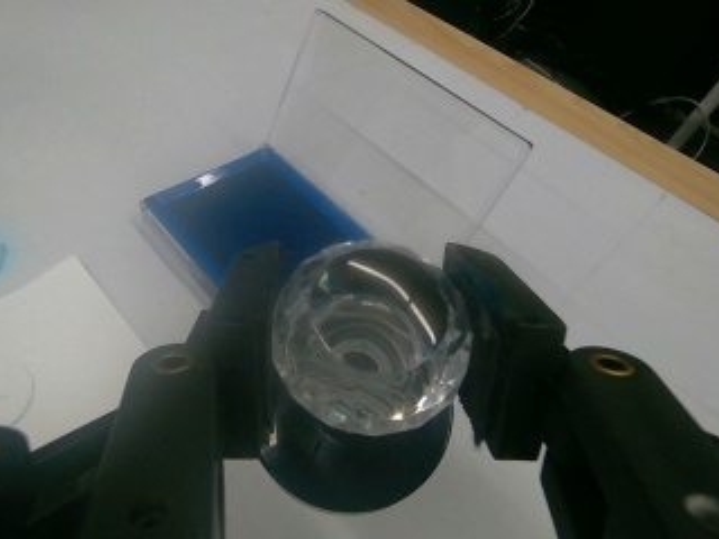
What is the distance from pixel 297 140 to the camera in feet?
0.963

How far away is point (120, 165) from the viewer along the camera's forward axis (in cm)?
29.0

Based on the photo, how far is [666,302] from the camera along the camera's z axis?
0.970 ft

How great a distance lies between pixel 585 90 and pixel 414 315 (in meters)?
1.910

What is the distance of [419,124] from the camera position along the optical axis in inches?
9.66

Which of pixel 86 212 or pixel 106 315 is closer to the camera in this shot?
pixel 106 315

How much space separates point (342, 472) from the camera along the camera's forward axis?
91mm

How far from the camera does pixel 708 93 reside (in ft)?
4.615

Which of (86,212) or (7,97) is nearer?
(86,212)

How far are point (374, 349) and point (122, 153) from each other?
26.9 centimetres

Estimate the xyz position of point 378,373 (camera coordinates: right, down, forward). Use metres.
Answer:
(0.003, 0.019, 0.088)

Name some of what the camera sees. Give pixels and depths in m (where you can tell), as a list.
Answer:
- clear faceted knob (369, 335)
- lid (403, 126): 0.252 m

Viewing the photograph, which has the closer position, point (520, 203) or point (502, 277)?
point (502, 277)

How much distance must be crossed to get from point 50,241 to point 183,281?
7.6 cm

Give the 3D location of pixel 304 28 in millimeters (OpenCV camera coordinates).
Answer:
(-50, -215, 431)

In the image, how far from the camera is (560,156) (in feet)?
1.215

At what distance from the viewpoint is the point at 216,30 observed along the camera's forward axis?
40.5 centimetres

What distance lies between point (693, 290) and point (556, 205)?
0.304ft
